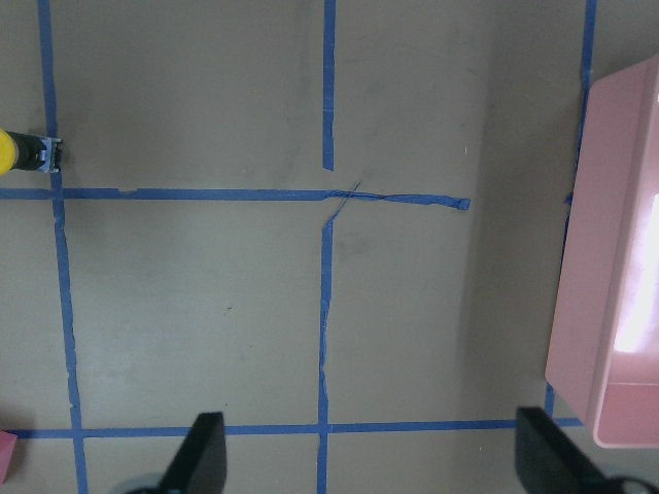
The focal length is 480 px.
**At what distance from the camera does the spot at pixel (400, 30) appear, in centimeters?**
41.9 cm

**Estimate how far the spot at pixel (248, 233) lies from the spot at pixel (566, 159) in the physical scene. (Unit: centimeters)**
30.8 cm

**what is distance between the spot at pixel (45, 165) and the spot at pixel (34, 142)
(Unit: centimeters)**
2.2 cm

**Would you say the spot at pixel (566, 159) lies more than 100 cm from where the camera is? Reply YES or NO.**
NO

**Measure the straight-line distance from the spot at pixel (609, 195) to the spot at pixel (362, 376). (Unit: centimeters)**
27.6 cm

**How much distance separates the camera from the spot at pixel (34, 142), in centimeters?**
38.9 cm

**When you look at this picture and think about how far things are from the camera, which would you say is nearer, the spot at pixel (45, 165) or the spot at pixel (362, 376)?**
The spot at pixel (45, 165)

